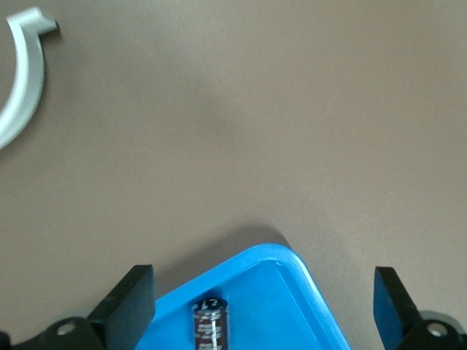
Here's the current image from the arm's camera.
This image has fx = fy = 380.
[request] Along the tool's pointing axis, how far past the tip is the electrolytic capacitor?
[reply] 12.1 cm
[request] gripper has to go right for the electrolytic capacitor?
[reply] no
